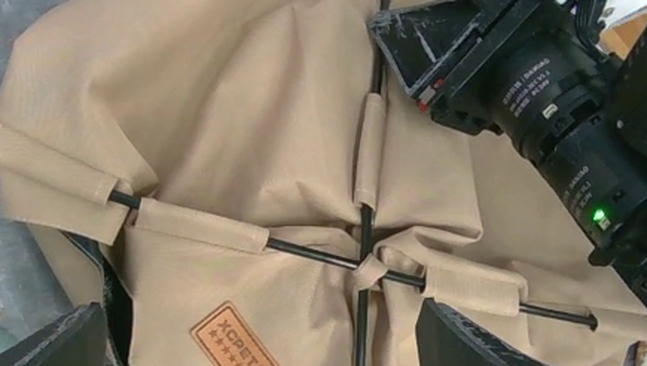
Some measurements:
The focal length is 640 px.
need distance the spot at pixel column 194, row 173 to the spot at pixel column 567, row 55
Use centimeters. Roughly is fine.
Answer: 21
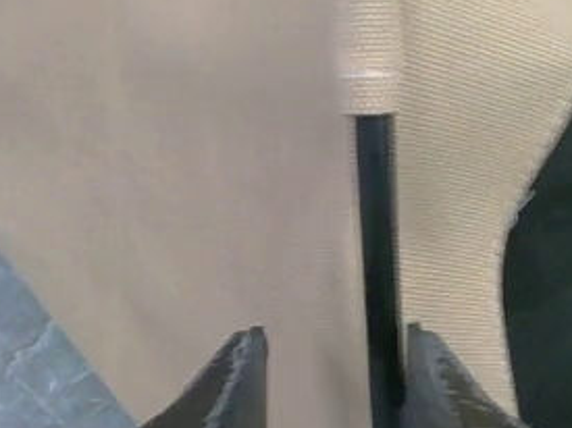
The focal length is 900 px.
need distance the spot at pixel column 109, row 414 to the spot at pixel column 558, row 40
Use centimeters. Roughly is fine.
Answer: 31
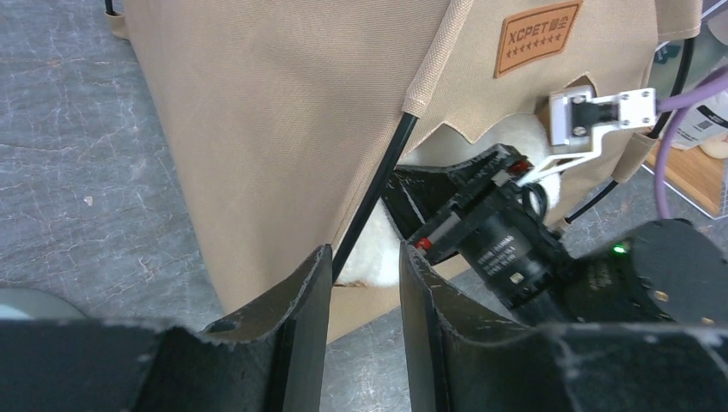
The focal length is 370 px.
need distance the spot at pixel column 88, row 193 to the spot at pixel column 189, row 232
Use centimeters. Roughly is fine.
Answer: 10
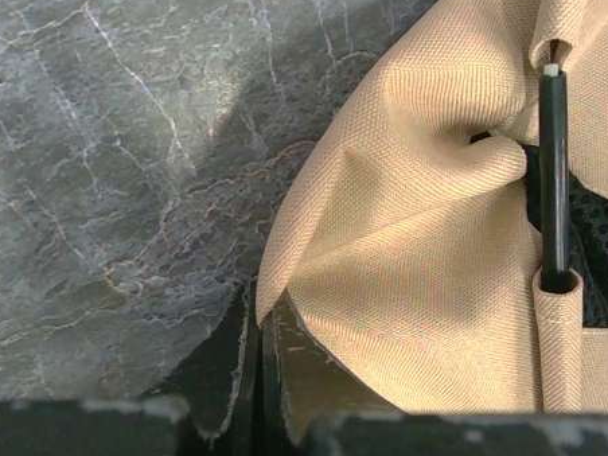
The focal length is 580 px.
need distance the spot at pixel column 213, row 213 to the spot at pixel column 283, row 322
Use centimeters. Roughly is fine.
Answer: 4
